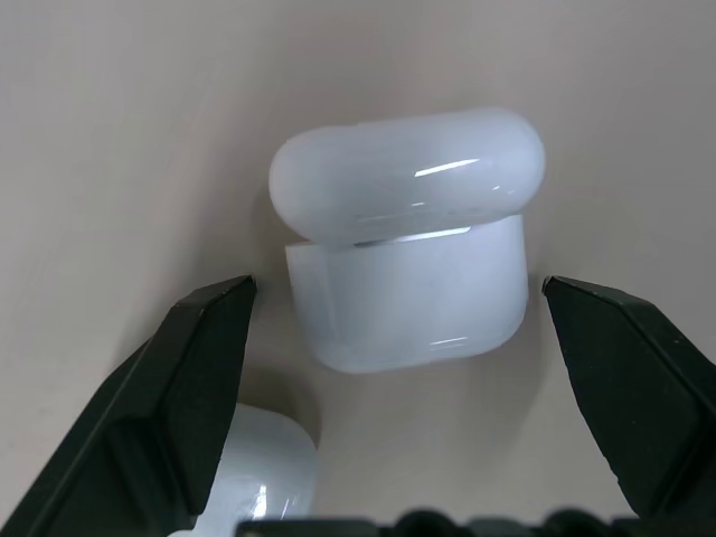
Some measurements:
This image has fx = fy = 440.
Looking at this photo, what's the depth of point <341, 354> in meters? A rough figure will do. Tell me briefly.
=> Estimated at 0.09 meters.
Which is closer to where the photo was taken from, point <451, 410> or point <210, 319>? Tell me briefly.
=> Going with point <210, 319>.
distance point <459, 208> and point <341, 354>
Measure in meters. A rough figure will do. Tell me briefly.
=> Around 0.04 meters.
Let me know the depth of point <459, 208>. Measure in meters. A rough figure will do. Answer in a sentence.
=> I'd say 0.08 meters.
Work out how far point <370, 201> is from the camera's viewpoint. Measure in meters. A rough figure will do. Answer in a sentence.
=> That's 0.07 meters.
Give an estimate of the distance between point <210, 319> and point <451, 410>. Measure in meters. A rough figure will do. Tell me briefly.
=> 0.06 meters
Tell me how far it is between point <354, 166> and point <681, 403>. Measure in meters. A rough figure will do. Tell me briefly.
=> Approximately 0.06 meters.
